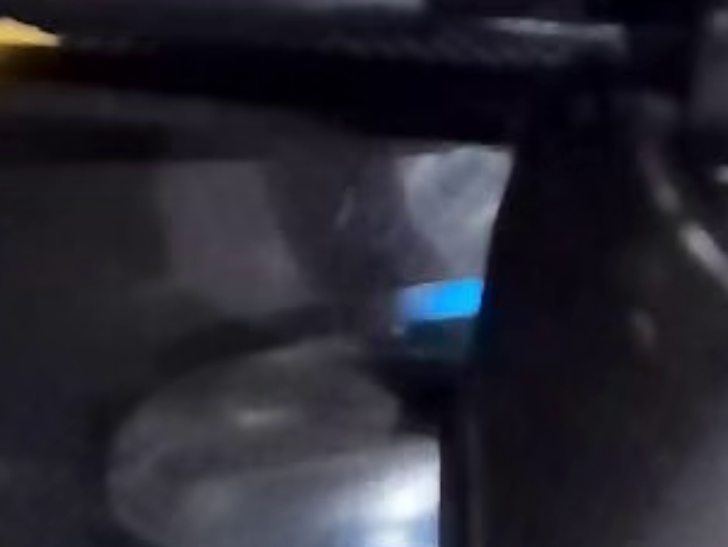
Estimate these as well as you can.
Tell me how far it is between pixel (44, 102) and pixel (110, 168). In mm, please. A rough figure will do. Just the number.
8

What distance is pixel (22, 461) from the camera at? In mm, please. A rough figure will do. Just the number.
75

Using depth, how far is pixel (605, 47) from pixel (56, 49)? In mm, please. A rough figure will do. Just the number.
50

